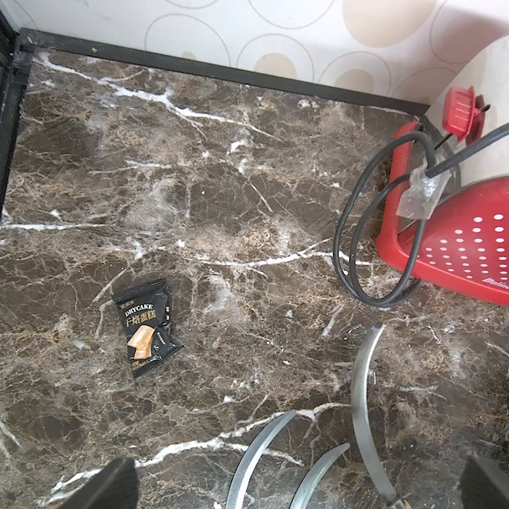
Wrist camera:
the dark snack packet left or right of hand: Left
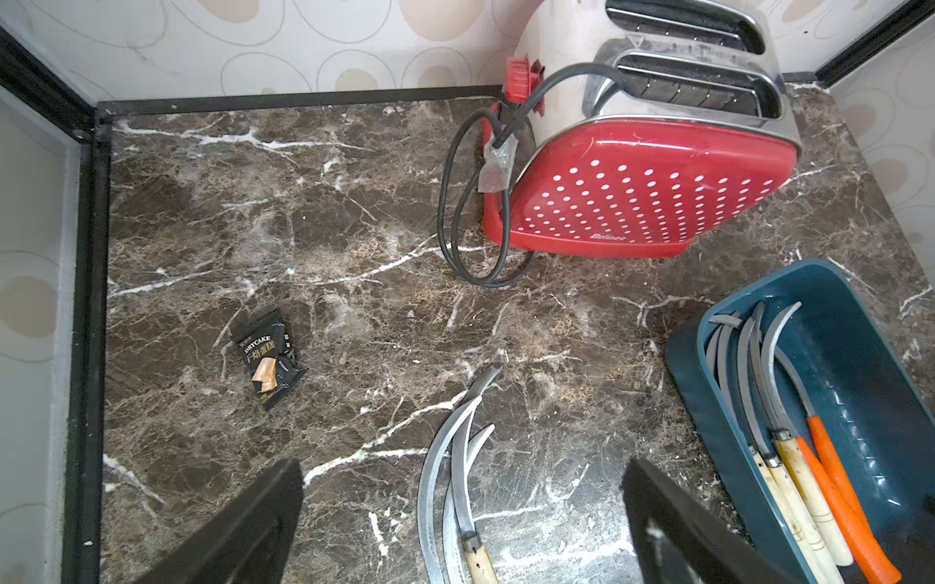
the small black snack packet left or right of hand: Left
